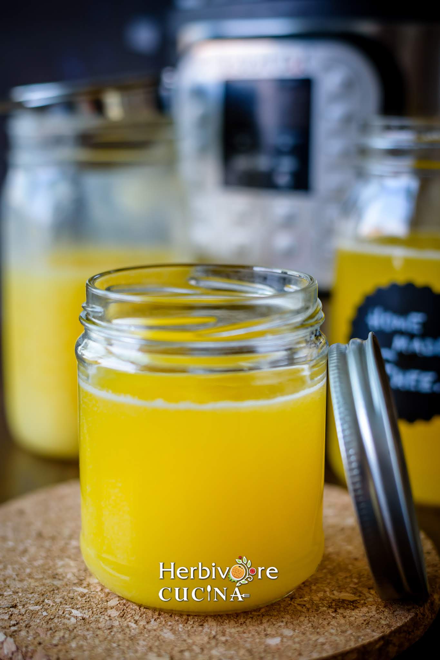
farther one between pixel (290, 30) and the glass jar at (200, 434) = pixel (290, 30)
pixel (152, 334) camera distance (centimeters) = 34.9
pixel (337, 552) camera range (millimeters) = 400
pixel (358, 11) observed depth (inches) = 19.5
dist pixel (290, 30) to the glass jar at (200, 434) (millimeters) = 227
